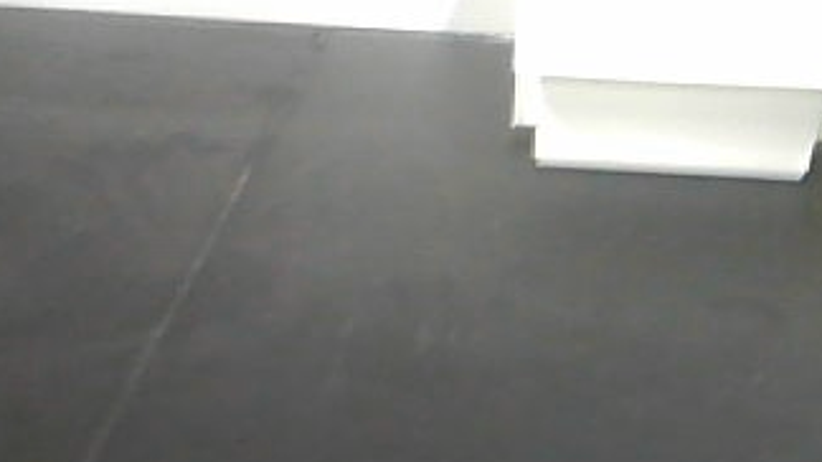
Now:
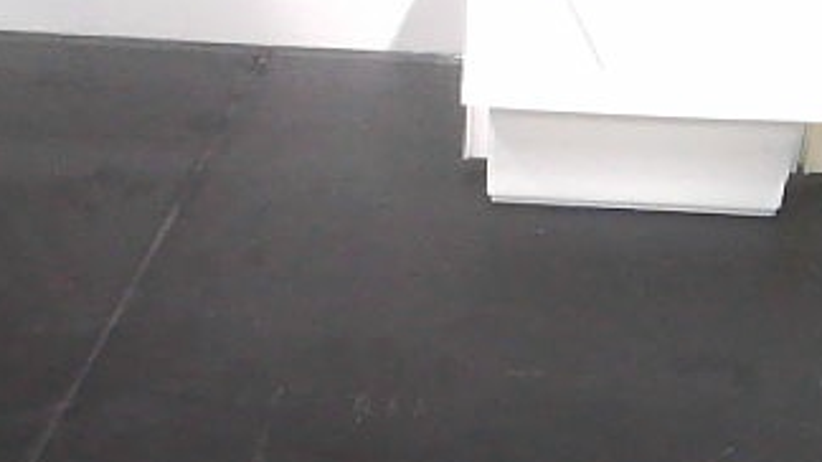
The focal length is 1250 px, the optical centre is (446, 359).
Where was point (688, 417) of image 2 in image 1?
[719, 350]
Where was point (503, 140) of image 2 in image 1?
[551, 106]
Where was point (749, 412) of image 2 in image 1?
[775, 347]
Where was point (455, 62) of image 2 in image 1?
[504, 41]
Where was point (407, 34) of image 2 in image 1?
[460, 15]
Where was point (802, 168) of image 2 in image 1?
out of view
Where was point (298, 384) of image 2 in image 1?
[365, 318]
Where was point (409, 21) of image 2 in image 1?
[463, 3]
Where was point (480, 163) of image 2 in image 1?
[528, 130]
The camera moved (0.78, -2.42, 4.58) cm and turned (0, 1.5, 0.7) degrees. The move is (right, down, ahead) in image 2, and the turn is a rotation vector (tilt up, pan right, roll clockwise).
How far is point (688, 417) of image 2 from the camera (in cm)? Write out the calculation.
Match in image 1: (719, 350)
Lens distortion: small
With the camera's turn undone = (719, 350) rotated by (0, -1.5, -0.7) degrees = (685, 347)
Disparity in y = 347 - 417 = -70 px
Pixels from centre = 347 - 359 = -12 px
Depth = (focal length * move down - pixels from centre * move ahead) / disparity = (1250 * (-2.42) - (-12) * 4.58) / (-70) = (-3025 - (-54.96)) / (-70) = -2970.04 / (-70) = 42.4 cm
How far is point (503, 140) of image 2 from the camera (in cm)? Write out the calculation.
Match in image 1: (551, 106)
Lens distortion: small
With the camera's turn undone = (551, 106) rotated by (0, -1.5, -0.7) degrees = (515, 105)
Disparity in y = 105 - 140 = -35 px
Pixels from centre = 105 - 359 = -254 px
Depth = (focal length * move down - pixels from centre * move ahead) / disparity = (1250 * (-2.42) - (-254) * 4.58) / (-35) = (-3025 - (-1163.32)) / (-35) = -1861.68 / (-35) = 53.2 cm
